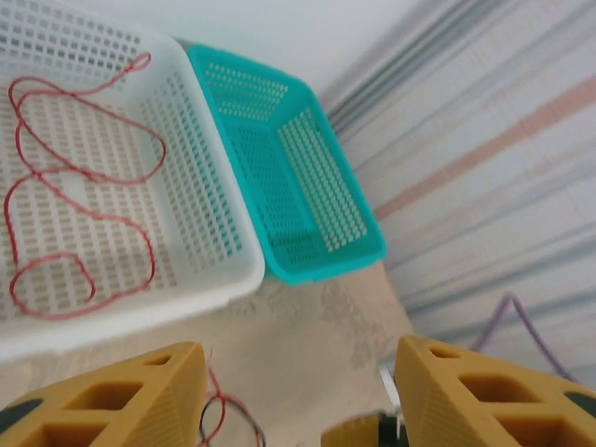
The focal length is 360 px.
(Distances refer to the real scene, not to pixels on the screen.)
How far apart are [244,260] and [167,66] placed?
27.2cm

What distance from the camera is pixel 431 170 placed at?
745 mm

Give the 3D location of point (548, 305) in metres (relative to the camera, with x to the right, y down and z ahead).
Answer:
(0.450, 0.149, 0.634)

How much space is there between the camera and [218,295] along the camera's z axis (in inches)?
12.93

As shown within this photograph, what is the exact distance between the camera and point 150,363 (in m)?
0.08

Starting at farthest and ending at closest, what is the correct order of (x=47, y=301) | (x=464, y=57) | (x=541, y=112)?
(x=464, y=57) → (x=541, y=112) → (x=47, y=301)

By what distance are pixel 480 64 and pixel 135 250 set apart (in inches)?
26.48

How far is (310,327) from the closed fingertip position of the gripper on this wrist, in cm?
45.9

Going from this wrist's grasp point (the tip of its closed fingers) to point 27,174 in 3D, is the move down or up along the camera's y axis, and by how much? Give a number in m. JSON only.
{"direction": "up", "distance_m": 0.081}

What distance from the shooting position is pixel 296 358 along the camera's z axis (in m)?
0.49

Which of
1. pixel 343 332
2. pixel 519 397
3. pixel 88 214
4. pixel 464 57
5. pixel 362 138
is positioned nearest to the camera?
pixel 519 397

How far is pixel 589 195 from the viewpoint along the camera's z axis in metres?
0.59

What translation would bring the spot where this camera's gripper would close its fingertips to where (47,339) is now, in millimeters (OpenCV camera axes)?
(-158, 41, 134)

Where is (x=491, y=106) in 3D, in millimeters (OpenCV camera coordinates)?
(365, -212, 666)

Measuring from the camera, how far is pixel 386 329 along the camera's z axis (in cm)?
66.1

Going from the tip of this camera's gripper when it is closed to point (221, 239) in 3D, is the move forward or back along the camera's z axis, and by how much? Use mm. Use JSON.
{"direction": "forward", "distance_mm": 312}

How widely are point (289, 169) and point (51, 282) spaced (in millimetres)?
429

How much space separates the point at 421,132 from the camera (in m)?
0.75

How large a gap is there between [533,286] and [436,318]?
0.639 ft

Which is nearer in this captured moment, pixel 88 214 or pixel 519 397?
pixel 519 397

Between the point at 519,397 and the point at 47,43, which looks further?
the point at 47,43

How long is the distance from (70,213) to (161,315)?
172 mm

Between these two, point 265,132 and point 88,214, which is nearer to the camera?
point 88,214

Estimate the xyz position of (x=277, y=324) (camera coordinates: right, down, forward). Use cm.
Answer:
(-2.2, 14.2, 49.8)

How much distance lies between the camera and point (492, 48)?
2.157 ft

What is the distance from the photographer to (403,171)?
78.4 cm

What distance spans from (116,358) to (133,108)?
318 millimetres
